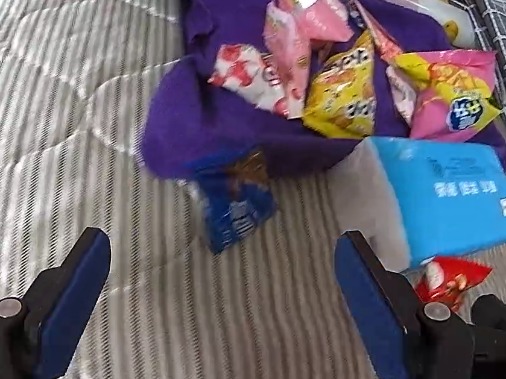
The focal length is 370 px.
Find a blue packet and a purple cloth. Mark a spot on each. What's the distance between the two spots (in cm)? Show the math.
Blue packet: pixel (233, 181), depth: about 20.1 cm
Purple cloth: pixel (193, 121), depth: about 21.2 cm
Gap across the image: about 4.0 cm
Depth gap = 21.2 - 20.1 = 1.1 cm
Distance = sqrt(gap across the image^2 + depth gap^2) = sqrt(4.0^2 + 1.1^2) = 4.1 cm
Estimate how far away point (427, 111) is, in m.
0.279
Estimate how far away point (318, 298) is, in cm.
21.1
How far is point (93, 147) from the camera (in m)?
0.227
